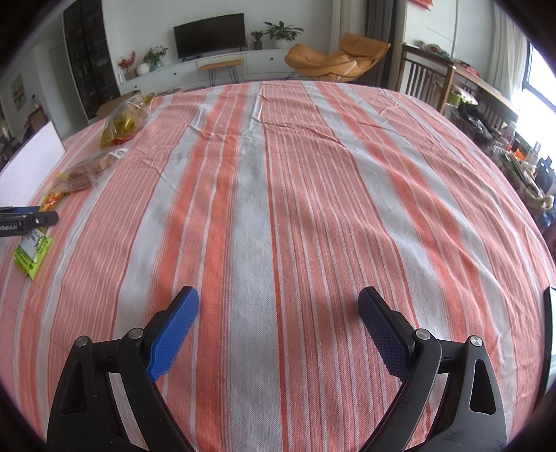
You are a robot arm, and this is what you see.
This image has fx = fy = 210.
distance camera to the surface at 373,216 = 5.5 inches.
camera range to the gold bag at 125,122 = 8.2 inches.
the surface at 172,345 to the gold bag at 125,122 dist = 11.2 inches.
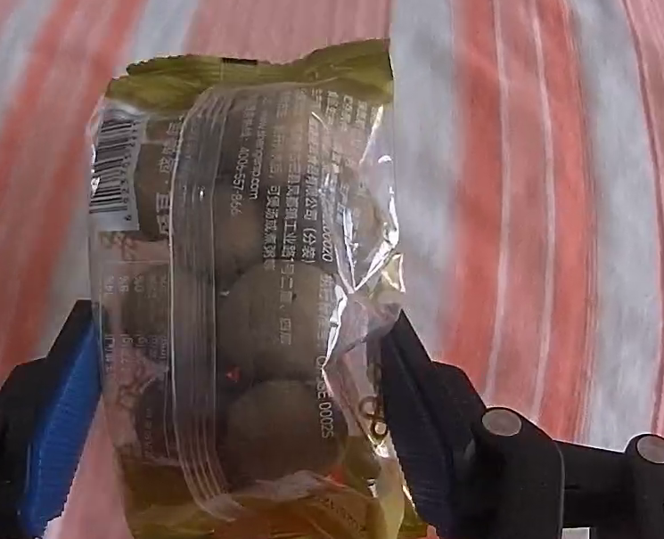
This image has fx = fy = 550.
distance camera to the surface at 658,387 = 6.0 inches.
camera range to the surface at 324,19 = 7.6 inches.
the surface at 292,110 to the surface at 162,513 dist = 3.3 inches.
